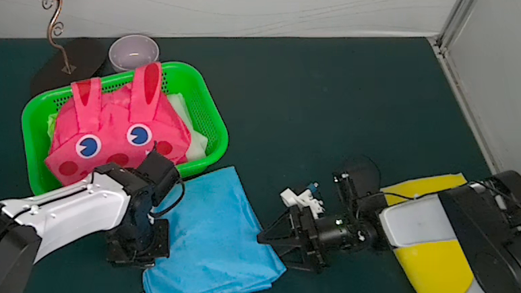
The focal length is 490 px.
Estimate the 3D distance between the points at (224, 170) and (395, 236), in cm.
35.2
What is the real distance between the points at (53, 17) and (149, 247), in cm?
51.4
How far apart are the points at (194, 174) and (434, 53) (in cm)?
70.4
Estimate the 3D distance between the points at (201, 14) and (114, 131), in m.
0.393
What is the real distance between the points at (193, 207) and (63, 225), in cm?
41.6
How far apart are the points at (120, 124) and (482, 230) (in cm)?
67.0
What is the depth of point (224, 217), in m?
0.919
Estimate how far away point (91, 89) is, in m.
1.010
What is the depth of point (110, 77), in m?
1.028
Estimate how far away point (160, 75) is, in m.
1.043
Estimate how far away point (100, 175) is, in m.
0.655
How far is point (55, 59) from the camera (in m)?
1.153
